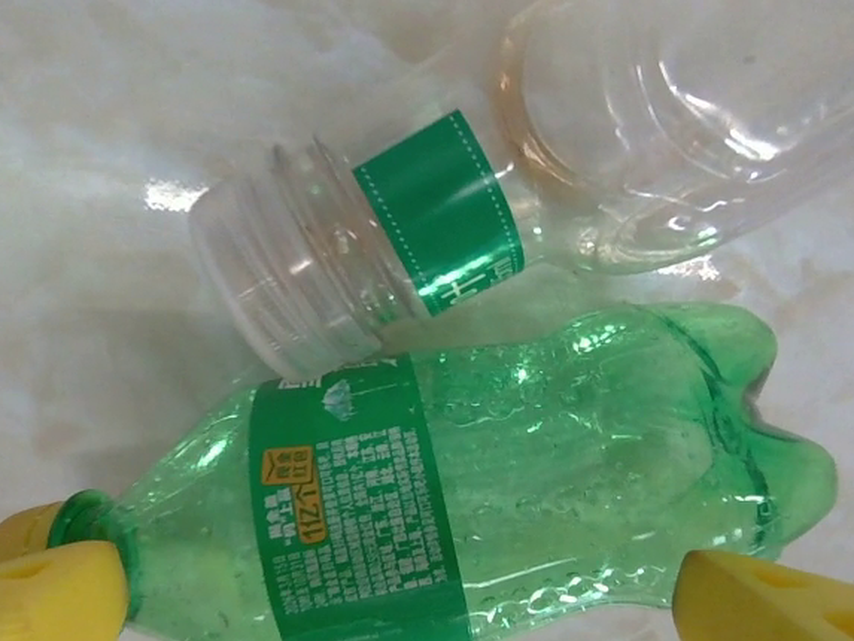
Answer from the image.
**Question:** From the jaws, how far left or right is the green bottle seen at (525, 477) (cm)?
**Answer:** right 2.0 cm

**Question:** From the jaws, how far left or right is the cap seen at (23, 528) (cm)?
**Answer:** left 7.6 cm

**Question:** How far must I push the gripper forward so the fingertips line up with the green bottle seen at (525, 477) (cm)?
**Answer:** 0.9 cm

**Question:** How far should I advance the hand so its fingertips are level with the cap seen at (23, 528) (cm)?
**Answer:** 2.1 cm

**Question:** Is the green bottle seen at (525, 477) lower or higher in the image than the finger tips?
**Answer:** higher

